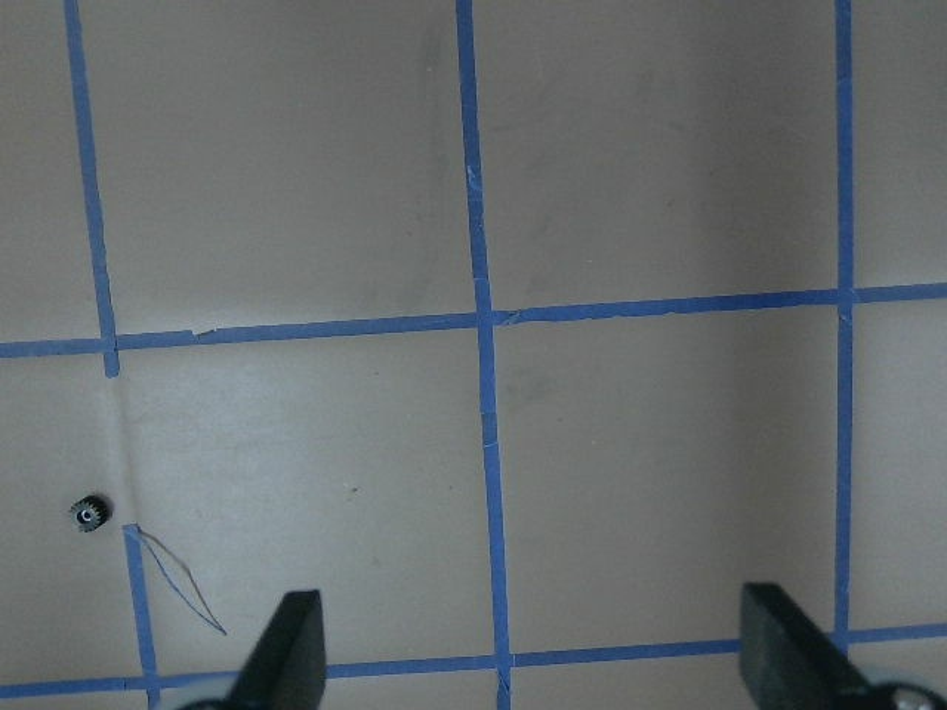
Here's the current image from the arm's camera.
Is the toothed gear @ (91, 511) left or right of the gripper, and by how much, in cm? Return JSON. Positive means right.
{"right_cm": -26.8}
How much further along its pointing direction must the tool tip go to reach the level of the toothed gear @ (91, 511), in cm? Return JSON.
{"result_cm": 28.6}
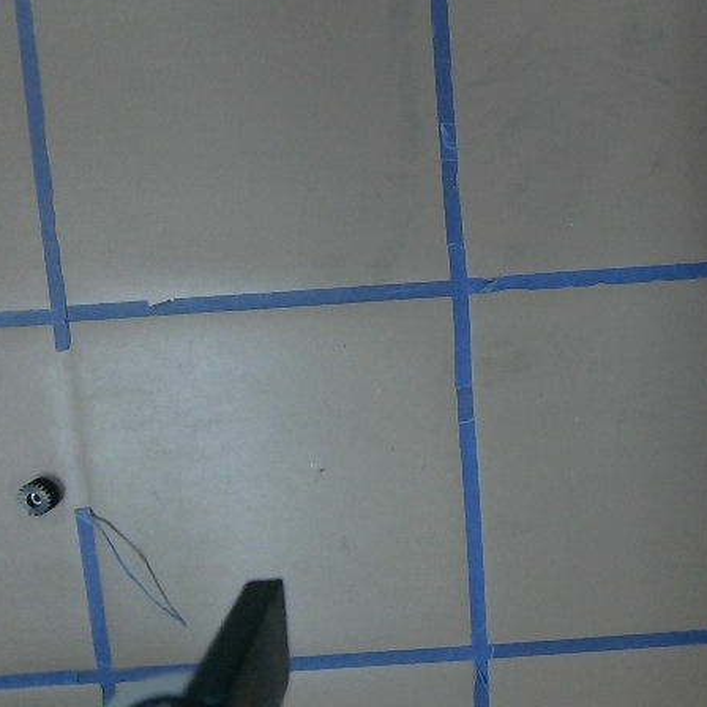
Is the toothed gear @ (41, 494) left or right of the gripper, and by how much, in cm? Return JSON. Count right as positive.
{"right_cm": -26.7}
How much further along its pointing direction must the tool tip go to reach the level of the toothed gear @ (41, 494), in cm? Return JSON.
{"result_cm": 28.8}
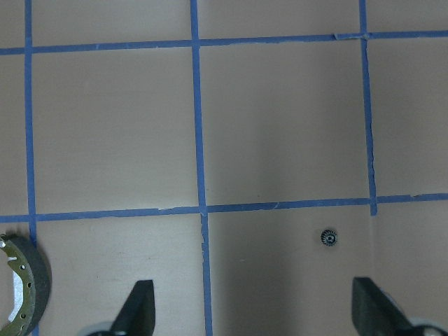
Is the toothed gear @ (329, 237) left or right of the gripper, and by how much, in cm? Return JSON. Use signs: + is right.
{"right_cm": 13.2}
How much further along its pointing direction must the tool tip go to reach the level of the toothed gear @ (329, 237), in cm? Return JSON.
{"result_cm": 29.4}
